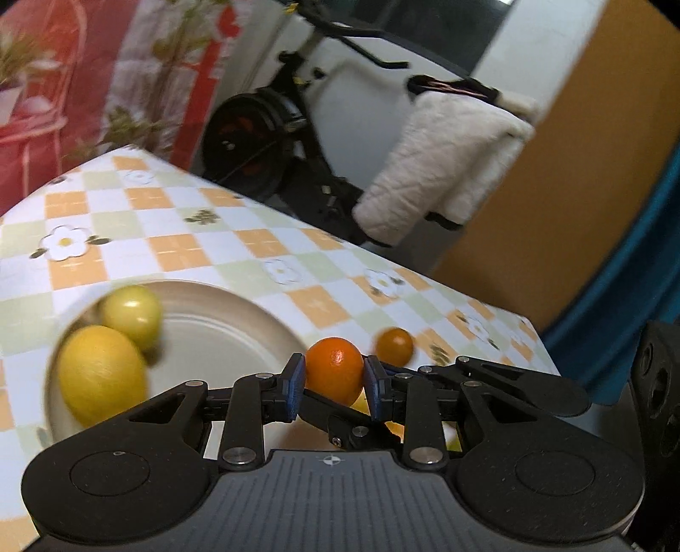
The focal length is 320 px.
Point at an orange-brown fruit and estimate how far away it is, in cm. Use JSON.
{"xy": [395, 346], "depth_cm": 28.9}
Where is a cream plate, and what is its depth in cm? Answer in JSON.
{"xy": [221, 336], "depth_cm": 23.8}
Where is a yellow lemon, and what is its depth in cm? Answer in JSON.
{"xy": [100, 374], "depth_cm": 12.4}
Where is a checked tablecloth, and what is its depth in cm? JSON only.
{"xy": [179, 251], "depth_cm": 29.7}
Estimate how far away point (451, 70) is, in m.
0.992
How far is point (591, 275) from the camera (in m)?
0.551
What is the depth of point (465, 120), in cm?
68.3
